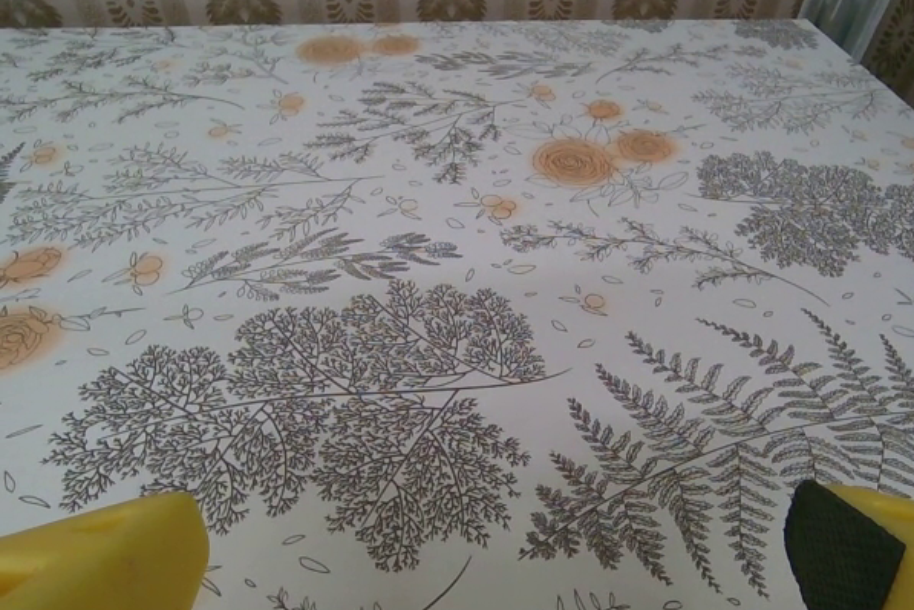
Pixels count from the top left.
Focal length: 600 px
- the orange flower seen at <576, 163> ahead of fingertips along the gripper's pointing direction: 224 mm.
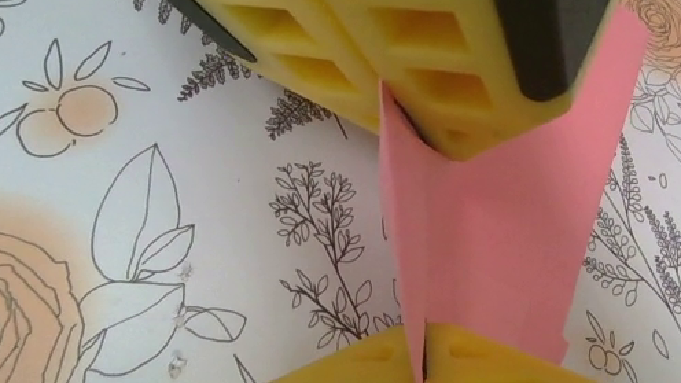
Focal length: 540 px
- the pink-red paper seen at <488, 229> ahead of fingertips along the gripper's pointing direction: 31 mm.
